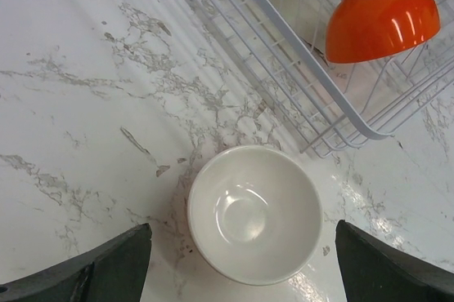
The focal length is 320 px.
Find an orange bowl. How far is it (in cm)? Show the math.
Pixel: (370, 26)
Edges: (327, 28), (439, 28)
Size in pixels = 439 - 327 = 112 px
Real size ~ 10.3 cm
Distance = focal length * real size / size in pixels = 320 * 10.3 / 112 = 29.4 cm
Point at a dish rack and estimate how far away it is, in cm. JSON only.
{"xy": [376, 96], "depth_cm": 40.2}
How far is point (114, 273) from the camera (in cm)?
10.8
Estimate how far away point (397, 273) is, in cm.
8.8
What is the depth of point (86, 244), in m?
0.275
